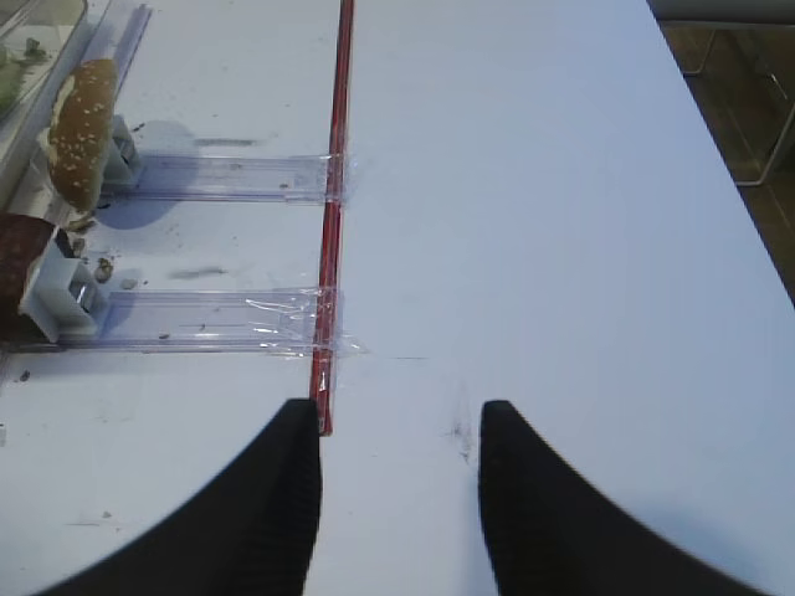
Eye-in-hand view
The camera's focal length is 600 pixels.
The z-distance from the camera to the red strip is thirty-two centimetres.
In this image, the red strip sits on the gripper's left.
